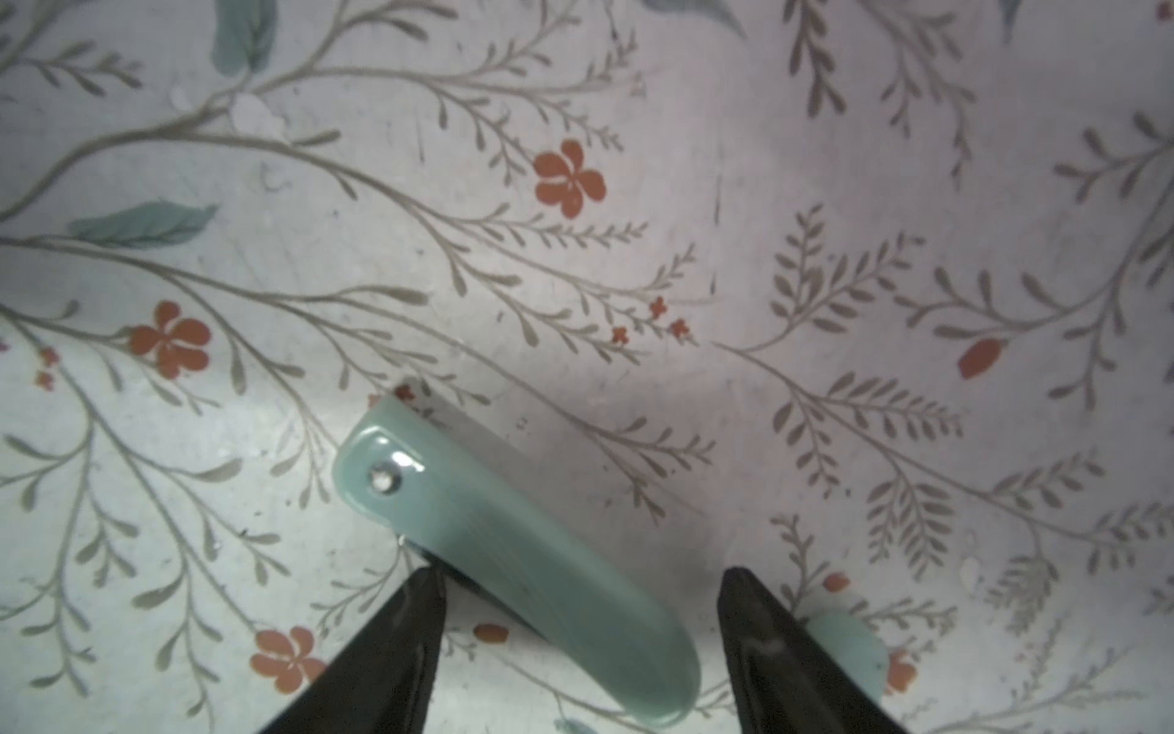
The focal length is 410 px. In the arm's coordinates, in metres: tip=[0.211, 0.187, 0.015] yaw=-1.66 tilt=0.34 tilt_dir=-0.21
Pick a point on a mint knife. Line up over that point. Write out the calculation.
Mint knife: at (507, 560)
Spot straight below the gripper: (584, 593)
Offset right in the picture ≈ -0.016 m
Offset up in the picture ≈ 0.011 m
Picture right, in the arm's axes = (cos(yaw), sin(yaw)) = (cos(-1.66), sin(-1.66)) = (-0.089, -0.996)
Picture up, in the arm's axes = (-sin(yaw), cos(yaw)) = (0.996, -0.089)
Move = offset right × picture right + offset up × picture up = -0.016 × (-0.089, -0.996) + 0.011 × (0.996, -0.089) = (0.012, 0.015) m
Target = tip + move = (0.211, 0.187) + (0.012, 0.015) = (0.223, 0.202) m
Length of the move = √(0.012² + 0.015²) = 0.019 m
Already lined up (within 0.02 m)? 0.019 < 0.02, so yes
